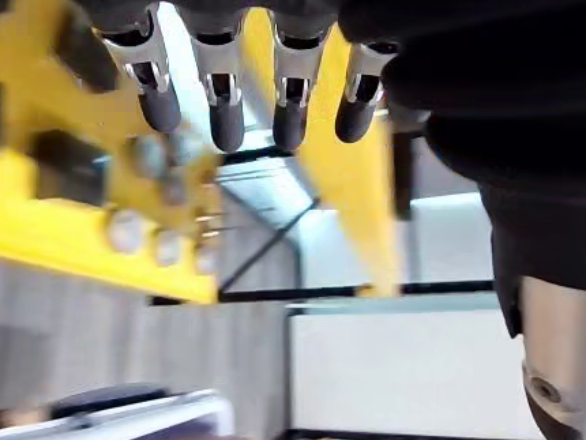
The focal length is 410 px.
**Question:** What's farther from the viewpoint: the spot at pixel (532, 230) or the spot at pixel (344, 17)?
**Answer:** spot at pixel (532, 230)

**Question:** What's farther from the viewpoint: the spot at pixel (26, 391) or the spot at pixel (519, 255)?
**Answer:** spot at pixel (26, 391)

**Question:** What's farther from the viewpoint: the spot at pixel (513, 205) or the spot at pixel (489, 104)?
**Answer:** spot at pixel (513, 205)

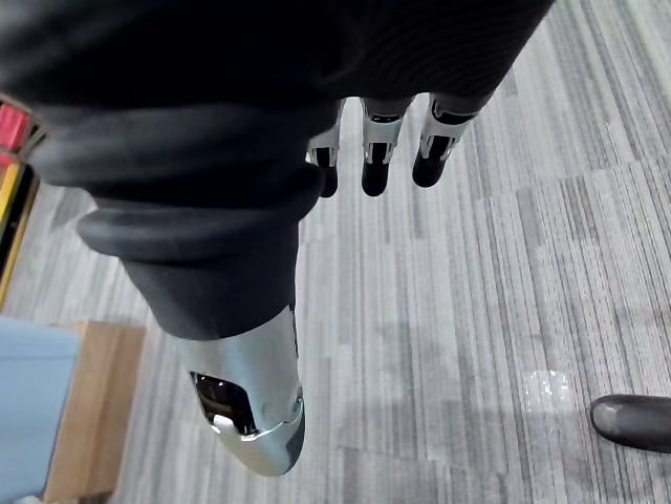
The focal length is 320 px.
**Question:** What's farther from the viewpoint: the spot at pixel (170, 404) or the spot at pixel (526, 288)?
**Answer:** spot at pixel (170, 404)

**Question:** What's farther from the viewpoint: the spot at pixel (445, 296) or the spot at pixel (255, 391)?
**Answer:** spot at pixel (445, 296)

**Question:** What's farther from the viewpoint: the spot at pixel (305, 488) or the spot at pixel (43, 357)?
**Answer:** spot at pixel (43, 357)

